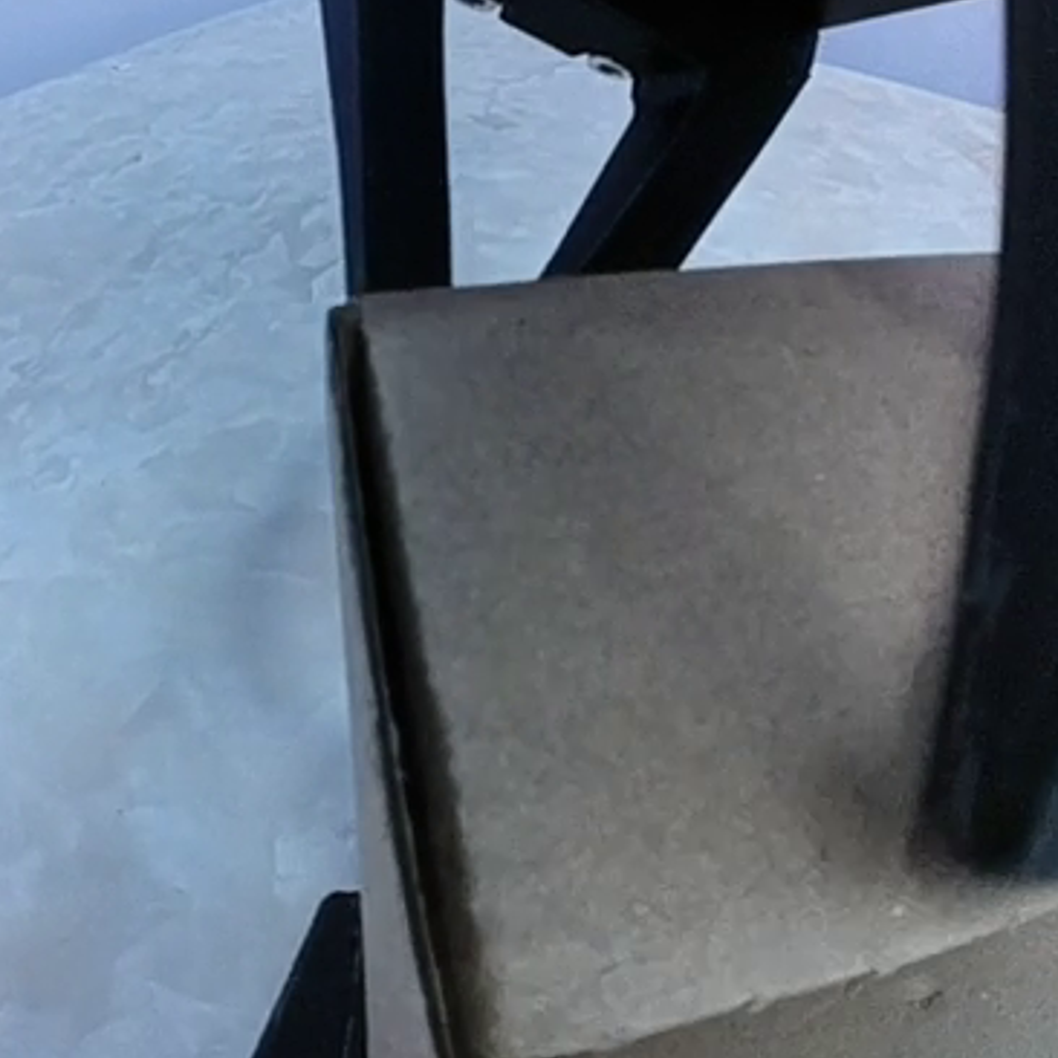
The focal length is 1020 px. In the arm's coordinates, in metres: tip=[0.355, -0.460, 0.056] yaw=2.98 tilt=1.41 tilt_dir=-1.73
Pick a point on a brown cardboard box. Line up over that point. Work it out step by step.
Brown cardboard box: pixel (654, 507)
Where the gripper would land: (397, 929)
Gap right in the picture ≈ 0.021 m
Gap up in the picture ≈ 0.006 m
Picture right, in the arm's axes = (cos(yaw), sin(yaw)) = (cos(2.98), sin(2.98)) = (-0.987, 0.161)
Picture up, in the arm's axes = (-sin(yaw), cos(yaw)) = (-0.161, -0.987)
Move = gap right × picture right + gap up × picture up = 0.021 × (-0.987, 0.161) + 0.006 × (-0.161, -0.987) = (-0.022, -0.003) m
Target = tip + move = (0.355, -0.460) + (-0.022, -0.003) = (0.333, -0.463) m
Length of the move = √((-0.022)² + (-0.003)²) = 0.022 m
Lined up before the move (within 0.02 m)? 0.022 ≥ 0.02, so no
